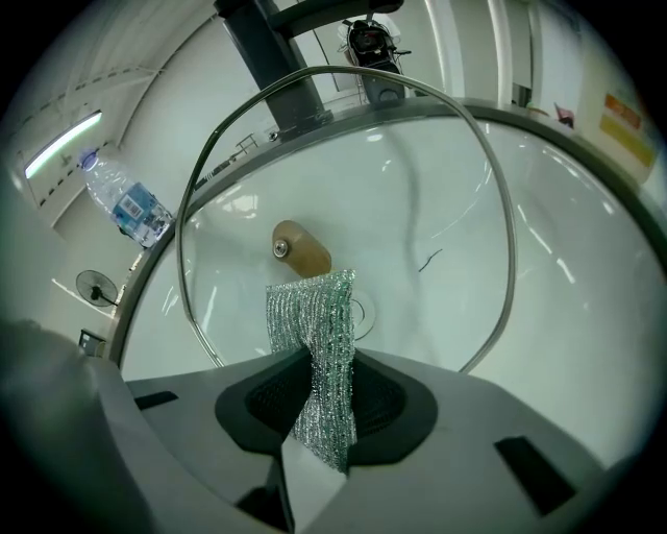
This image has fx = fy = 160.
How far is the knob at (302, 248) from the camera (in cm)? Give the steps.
True size ~ 3.3 cm
Edge pixels: (288, 265), (313, 237)
Apparent size = sqrt((313 - 288)**2 + (265 - 237)**2) = 38 px
Depth = focal length * true size / apparent size = 160 * 3.3 / 38 = 13.9 cm
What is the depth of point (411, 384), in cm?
5.7
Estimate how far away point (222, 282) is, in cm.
18.3
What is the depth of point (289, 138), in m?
0.118
